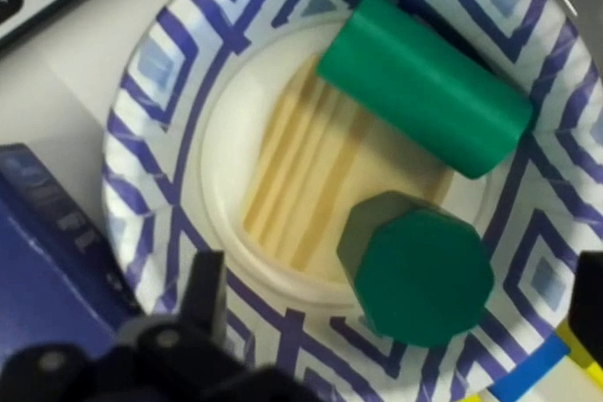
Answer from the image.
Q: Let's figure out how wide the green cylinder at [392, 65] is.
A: 2.8 centimetres
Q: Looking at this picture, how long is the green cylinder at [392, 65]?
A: 6.2 centimetres
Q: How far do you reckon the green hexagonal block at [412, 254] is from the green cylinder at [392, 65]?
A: 5.6 centimetres
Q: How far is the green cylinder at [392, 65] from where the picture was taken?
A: 18.8 centimetres
